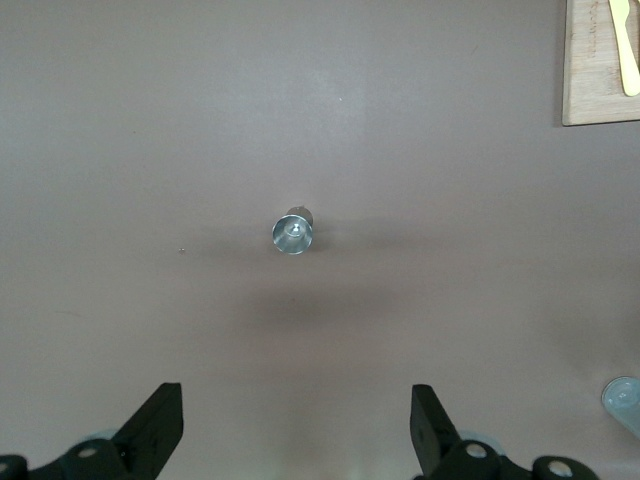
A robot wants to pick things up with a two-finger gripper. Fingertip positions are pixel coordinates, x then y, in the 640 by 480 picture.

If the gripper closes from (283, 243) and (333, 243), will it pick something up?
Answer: No

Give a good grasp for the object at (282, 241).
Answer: [[268, 221], [318, 241]]

